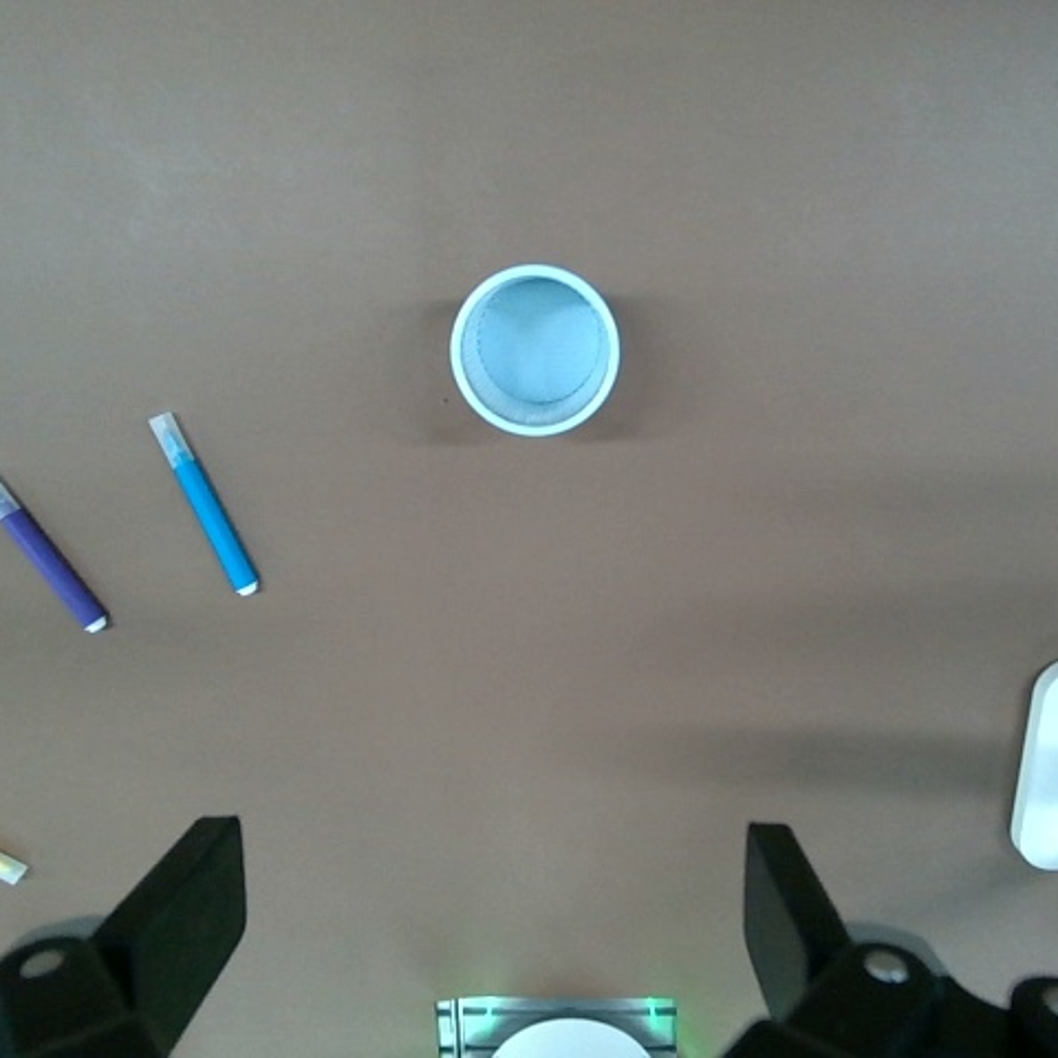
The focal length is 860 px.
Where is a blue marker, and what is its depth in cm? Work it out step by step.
Pixel: (190, 474)
Edge pixels: (159, 414), (251, 592)
Size in the image = √((251 - 159)² + (592 - 414)²) = 200 px
Actual size ≈ 13.3 cm
Depth = focal length · actual size / size in the image = 860 · 13.3 / 200 = 57.2 cm
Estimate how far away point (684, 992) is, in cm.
68.8
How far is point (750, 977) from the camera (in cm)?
68.4
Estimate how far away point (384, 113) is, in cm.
51.4
